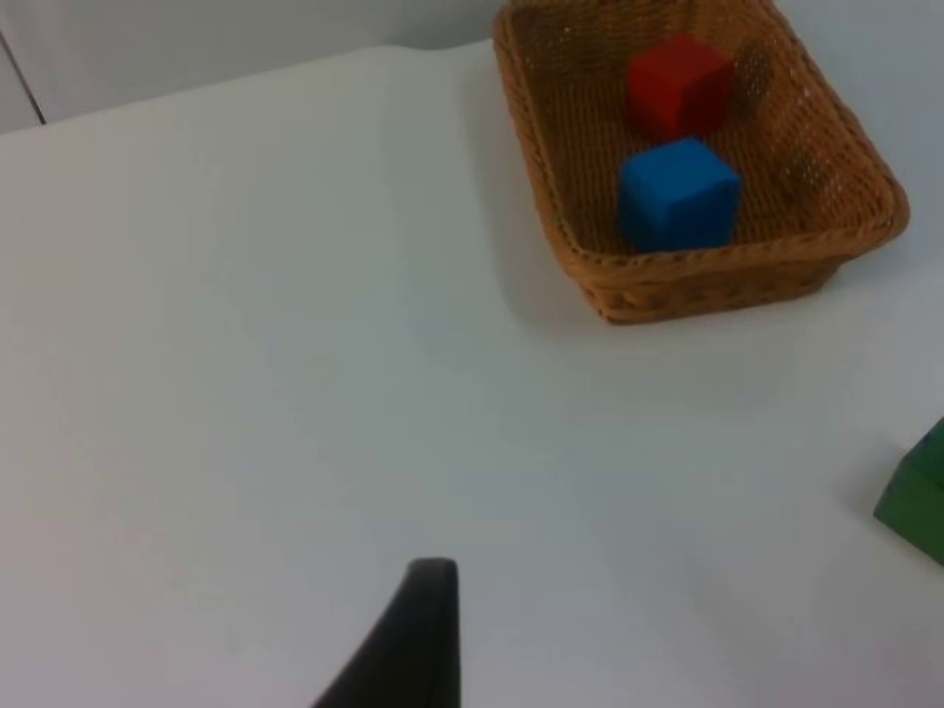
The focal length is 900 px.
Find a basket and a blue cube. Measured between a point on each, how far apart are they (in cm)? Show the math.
Basket: pixel (710, 283), depth ≈ 49.4 cm
Blue cube: pixel (679, 193), depth ≈ 50.7 cm
Difference across the image ≈ 5.3 cm
Depth difference = 50.7 − 49.4 = 1.3 cm
Distance = √(difference across the image² + depth difference²) = √(5.3² + 1.3²) = 5.5 cm
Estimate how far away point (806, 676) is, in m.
0.39
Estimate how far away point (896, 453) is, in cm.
46.6
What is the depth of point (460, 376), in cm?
51.1
